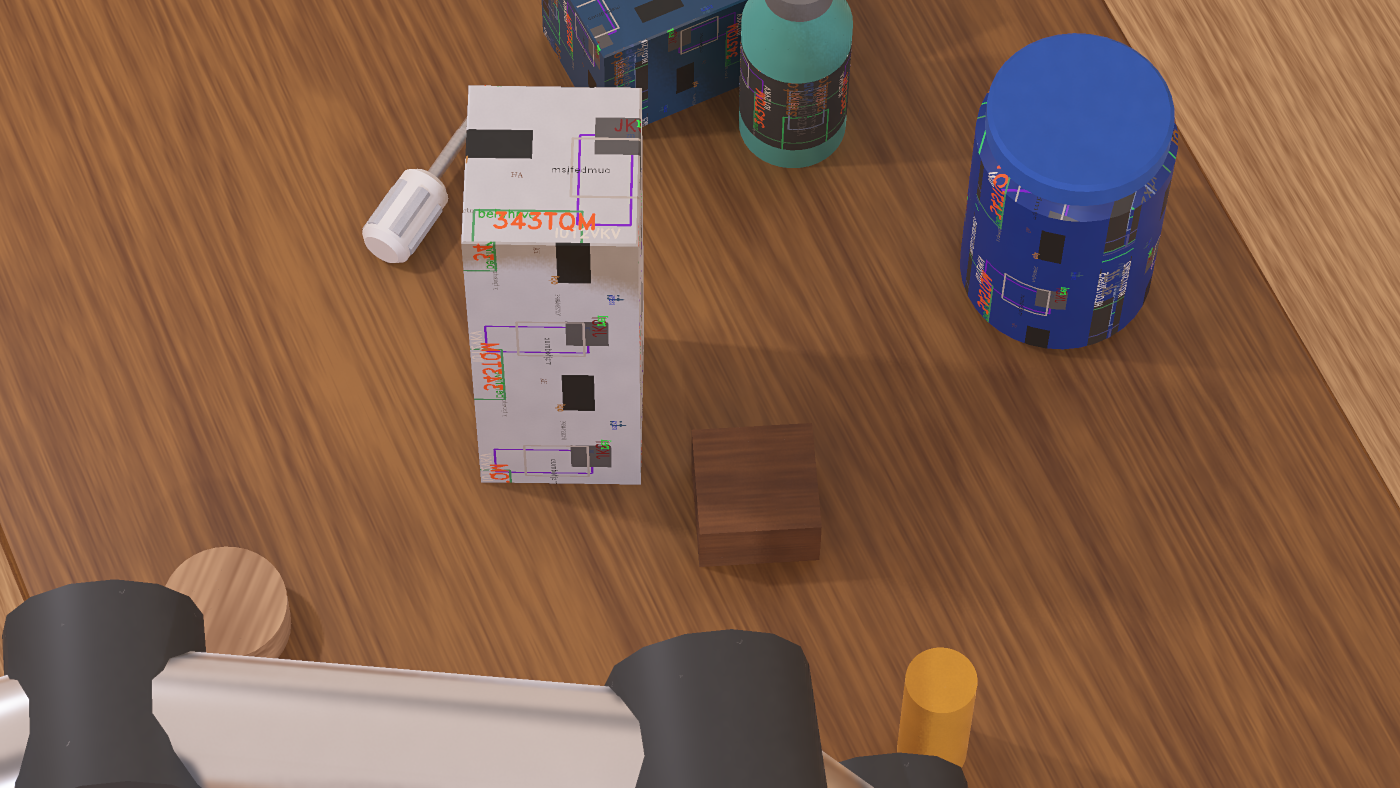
Question: Can you tell if the box at (555, 282) is more than 3.2 meters away from the camera? Answer yes or no.
Answer: No.

Question: Is the cylinder at (237, 601) more in the foreground than the surface at (182, 629)? Answer yes or no.
Answer: No.

Question: Find which of the surface at (488, 236) and the surface at (408, 723) lies farther from the camera.
Answer: surface at (488, 236)

Question: Please give distance of the box at (555, 282) from the jar at (1068, 190). In m, please. Roughly is fine. Digits only.
Answer: 0.2

